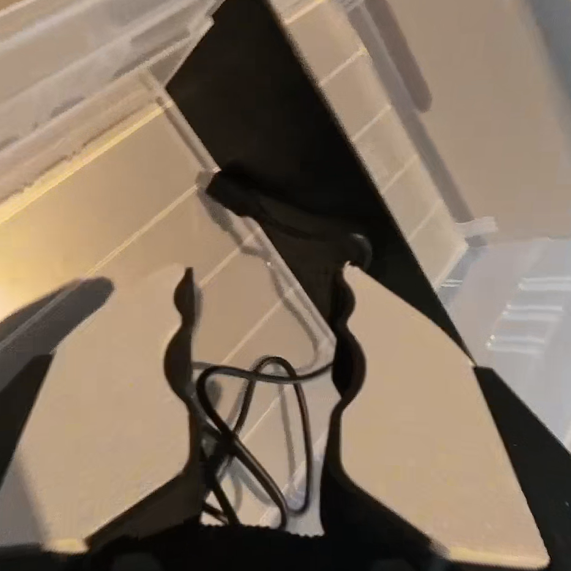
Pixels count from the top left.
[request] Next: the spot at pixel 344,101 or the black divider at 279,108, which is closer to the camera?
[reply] black divider at 279,108
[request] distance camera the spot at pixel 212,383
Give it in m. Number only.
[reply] 0.22
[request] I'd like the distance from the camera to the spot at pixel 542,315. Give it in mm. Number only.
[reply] 256
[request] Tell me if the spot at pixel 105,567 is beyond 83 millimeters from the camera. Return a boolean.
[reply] False
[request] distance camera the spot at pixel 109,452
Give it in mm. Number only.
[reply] 72
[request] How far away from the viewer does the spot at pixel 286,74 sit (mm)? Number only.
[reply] 162
